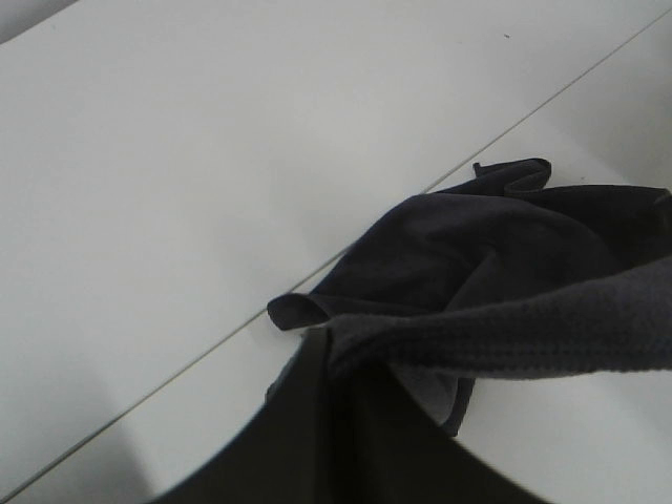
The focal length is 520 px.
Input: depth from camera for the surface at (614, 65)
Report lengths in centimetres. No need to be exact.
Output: 55 cm.
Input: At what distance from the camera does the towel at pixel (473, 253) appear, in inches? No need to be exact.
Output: The depth is 18 in.
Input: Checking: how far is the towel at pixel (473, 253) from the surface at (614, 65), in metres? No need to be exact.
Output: Just about 0.28 m.
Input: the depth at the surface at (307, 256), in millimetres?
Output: Roughly 511 mm from the viewpoint.
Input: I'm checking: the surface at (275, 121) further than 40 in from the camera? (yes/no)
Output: No
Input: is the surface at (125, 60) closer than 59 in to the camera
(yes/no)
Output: Yes
